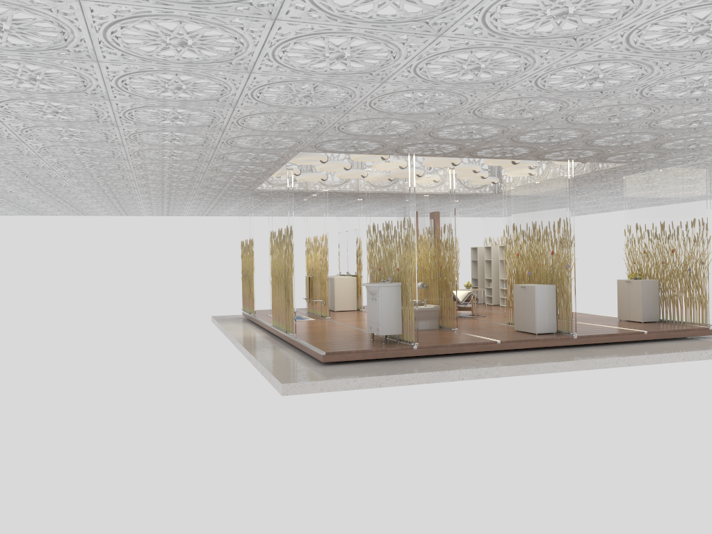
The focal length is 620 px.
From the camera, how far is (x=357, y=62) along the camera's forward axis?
517 centimetres

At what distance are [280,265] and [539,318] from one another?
4184mm

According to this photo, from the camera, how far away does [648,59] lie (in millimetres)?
5251

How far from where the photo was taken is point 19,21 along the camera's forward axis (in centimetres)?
418

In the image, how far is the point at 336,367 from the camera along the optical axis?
760 centimetres

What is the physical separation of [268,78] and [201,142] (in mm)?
3104

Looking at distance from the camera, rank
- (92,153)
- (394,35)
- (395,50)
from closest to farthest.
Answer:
(394,35), (395,50), (92,153)

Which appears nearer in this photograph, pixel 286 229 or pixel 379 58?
pixel 379 58

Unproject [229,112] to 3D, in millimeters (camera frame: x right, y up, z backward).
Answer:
(-1387, 1693, -6776)

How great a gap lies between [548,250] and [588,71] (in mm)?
4207

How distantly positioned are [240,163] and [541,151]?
4817mm

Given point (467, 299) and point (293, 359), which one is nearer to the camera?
point (293, 359)

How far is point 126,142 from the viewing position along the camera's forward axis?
824 centimetres

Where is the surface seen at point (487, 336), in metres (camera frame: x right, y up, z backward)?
(1.93, -1.02, -9.09)

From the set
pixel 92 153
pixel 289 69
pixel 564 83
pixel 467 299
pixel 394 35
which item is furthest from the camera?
pixel 467 299

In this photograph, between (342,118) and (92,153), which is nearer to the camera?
(342,118)

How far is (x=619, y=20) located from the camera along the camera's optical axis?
14.3ft

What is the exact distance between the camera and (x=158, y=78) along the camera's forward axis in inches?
217

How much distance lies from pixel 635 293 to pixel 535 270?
2.19 m

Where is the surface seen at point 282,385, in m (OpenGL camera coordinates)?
(-0.79, -1.27, -6.62)

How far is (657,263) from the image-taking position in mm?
10598

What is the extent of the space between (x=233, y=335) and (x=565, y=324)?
19.0 feet

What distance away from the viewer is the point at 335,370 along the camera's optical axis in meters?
7.35
